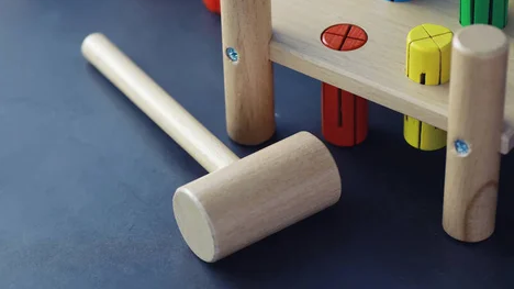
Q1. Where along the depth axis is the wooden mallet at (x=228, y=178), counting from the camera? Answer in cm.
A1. 84.8cm, roughly.

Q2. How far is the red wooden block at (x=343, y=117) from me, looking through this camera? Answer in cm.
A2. Maybe 91.6cm.

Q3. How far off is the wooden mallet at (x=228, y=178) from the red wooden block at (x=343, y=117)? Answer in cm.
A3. I'd say 9.7cm.

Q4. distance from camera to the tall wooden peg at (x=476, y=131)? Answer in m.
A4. Maybe 0.809m.

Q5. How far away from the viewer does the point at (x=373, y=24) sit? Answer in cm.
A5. About 89.1cm from the camera.

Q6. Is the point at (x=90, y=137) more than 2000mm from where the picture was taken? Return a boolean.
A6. false

